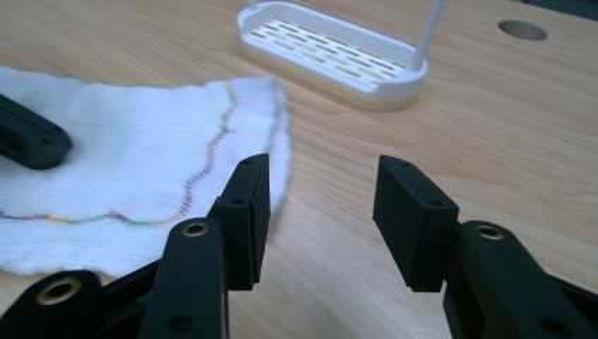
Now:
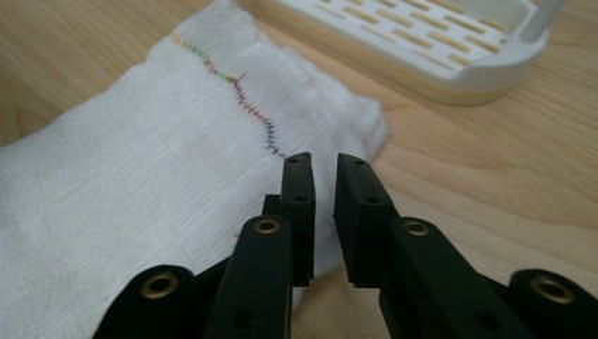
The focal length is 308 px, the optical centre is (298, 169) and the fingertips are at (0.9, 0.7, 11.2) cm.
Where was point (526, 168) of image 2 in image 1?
[421, 145]
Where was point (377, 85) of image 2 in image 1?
[326, 100]
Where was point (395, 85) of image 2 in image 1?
[338, 100]
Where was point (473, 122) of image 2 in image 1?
[389, 121]
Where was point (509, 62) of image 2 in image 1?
[404, 81]
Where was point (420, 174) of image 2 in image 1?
[354, 148]
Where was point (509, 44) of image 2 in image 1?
[405, 72]
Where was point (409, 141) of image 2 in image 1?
[347, 131]
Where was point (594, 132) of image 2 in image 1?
[463, 127]
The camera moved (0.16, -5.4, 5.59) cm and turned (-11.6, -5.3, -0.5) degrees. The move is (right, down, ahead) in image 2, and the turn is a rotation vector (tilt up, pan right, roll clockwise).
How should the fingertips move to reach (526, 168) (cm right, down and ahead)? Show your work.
In image 1: (421, 145)
Lens distortion: small
With the camera's turn undone = (421, 145) rotated by (11.6, 5.3, 0.5) degrees = (462, 79)
Shift in y = 79 - 168 = -89 px
Pixels from centre = 79 - 169 = -90 px
Depth = (focal length · move down - pixels from centre · move ahead) / shift = (308 · (-5.4) - (-90) · 5.59) / (-89) = (-1663.2 - (-503.1)) / (-89) = -1160.1 / (-89) = 13.0 cm
Right of the camera ≈ 9.8 cm
Down from the camera ≈ 0.0 cm
Offset = (right, down, depth) - fingertips = (9.8, 0.0, 13.0) - (0.9, 0.7, 11.2) = (8.9, -0.7, 1.8) cm
If I closed now, would that point be between the fingertips? no
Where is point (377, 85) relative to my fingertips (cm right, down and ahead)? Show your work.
In image 1: (326, 100)
Lens distortion: small
With the camera's turn undone = (326, 100) rotated by (11.6, 5.3, 0.5) degrees = (359, 29)
Shift in y = 29 - 85 = -56 px
Pixels from centre = 29 - 169 = -140 px
Depth = (focal length · move down - pixels from centre · move ahead) / shift = (308 · (-5.4) - (-140) · 5.59) / (-56) = (-1663.2 - (-782.6)) / (-56) = -880.6 / (-56) = 15.7 cm
Right of the camera = (x - centre x) · depth / focal length = (377 - 298) · 15.7 / 308 = 4.0 cm
Down from the camera = (y - centre y) · depth / focal length = (85 - 169) · 15.7 / 308 = -4.3 cm
Offset = (right, down, depth) - fingertips = (4.0, -4.3, 15.7) - (0.9, 0.7, 11.2) = (3.1, -5.0, 4.5) cm
If I closed now, would that point be between the fingertips? no
